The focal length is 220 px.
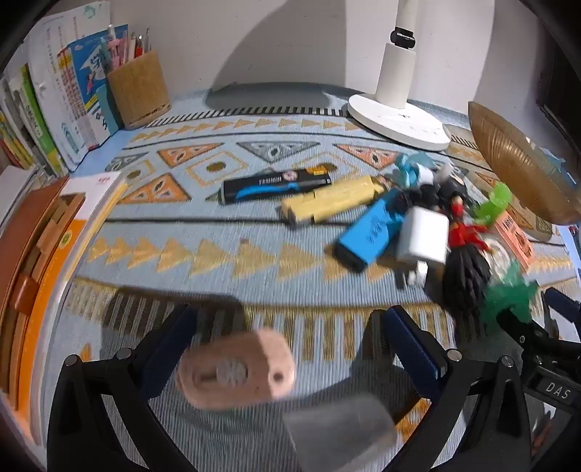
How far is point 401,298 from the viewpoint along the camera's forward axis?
11.8cm

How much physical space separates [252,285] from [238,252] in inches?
0.97

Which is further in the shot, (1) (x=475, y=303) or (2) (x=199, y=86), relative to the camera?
(2) (x=199, y=86)

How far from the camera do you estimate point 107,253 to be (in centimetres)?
13.4

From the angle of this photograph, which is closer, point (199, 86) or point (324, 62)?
point (324, 62)

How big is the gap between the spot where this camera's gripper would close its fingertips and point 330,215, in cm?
6.2

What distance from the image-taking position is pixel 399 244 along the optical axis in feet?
0.40

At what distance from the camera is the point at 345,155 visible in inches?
7.91

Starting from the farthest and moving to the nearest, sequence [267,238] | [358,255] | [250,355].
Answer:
[267,238]
[358,255]
[250,355]

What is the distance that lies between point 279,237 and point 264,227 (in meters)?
0.01

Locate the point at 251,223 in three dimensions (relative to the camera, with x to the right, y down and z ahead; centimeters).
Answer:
(-2.5, -1.3, 15.0)

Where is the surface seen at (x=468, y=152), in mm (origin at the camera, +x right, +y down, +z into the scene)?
(280, -138, 239)

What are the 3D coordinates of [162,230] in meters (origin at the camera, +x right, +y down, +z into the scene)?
(-0.093, -0.008, 0.147)

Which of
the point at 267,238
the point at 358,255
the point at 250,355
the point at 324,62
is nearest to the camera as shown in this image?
the point at 250,355

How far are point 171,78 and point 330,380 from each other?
48.7 centimetres

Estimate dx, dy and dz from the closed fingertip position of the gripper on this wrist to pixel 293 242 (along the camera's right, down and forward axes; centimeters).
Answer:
(0.4, -3.4, 1.1)

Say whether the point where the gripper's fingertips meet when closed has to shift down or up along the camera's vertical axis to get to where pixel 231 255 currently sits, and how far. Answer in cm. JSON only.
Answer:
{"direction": "up", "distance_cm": 2.7}

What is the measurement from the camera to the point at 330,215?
14.6 centimetres

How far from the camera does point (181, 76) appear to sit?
29.2 centimetres

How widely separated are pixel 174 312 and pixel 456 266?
6.05 inches

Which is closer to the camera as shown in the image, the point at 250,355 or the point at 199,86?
the point at 250,355

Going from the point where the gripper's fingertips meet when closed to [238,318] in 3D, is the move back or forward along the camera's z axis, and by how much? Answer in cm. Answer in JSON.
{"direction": "back", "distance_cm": 1.8}

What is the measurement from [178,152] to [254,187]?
0.12 metres

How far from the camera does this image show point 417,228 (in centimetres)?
11.0

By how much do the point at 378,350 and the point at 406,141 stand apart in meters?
0.23

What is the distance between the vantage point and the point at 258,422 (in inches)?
3.17

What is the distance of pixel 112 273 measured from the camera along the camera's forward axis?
0.12 meters
